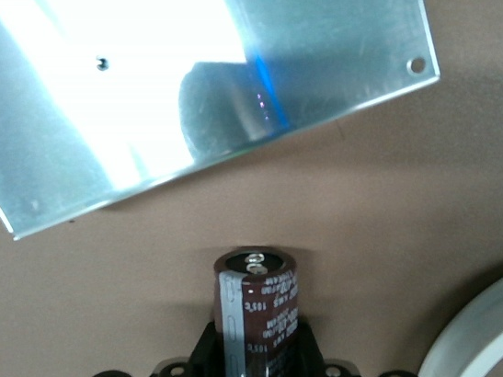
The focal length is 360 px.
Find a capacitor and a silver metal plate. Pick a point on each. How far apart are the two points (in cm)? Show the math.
Capacitor: at (257, 311), depth ≈ 12.3 cm
Silver metal plate: at (116, 97), depth ≈ 9.4 cm
Offset in the image plane ≈ 7.3 cm
Depth offset = 12.3 - 9.4 = 2.9 cm
Distance = √(offset in the image plane² + depth offset²) = √(7.3² + 2.9²) = 7.9 cm
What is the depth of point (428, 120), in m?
0.13
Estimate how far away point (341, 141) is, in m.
0.13
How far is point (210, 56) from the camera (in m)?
0.09
